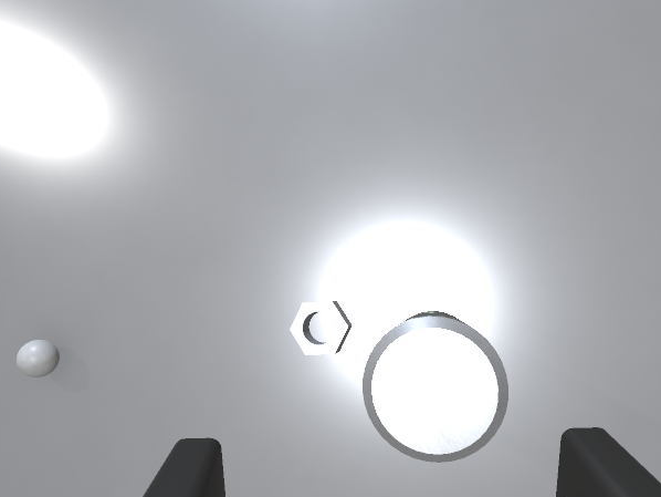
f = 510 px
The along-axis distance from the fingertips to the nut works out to 21.1 cm.
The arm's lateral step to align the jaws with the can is 2.5 cm to the right.
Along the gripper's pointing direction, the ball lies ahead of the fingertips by 23.0 cm.
